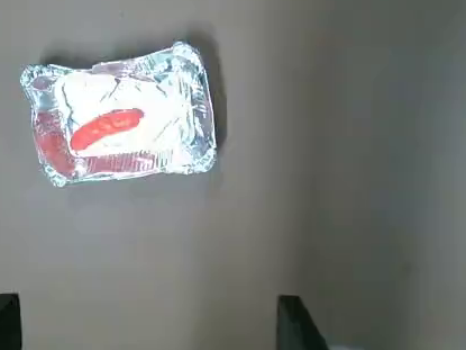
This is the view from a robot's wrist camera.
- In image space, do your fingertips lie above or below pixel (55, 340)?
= Above.
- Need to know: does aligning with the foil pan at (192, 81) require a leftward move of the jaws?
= Nope.
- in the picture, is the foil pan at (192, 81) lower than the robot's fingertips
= Nope.
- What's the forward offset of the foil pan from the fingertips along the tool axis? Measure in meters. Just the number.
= 0.394
